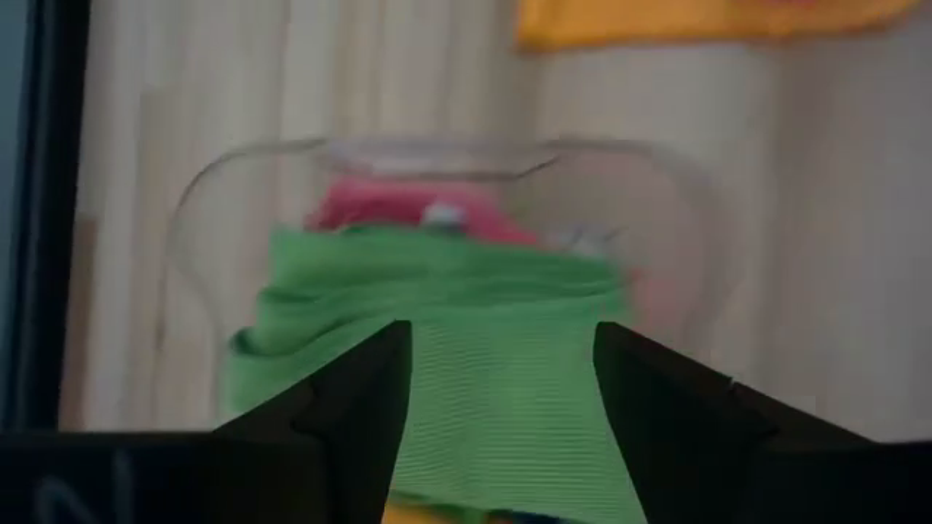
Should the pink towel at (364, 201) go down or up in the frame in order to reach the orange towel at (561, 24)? up
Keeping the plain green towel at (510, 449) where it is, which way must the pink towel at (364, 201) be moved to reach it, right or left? right
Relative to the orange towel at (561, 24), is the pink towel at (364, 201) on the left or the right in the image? left
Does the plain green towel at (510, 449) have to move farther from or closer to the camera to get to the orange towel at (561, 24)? farther
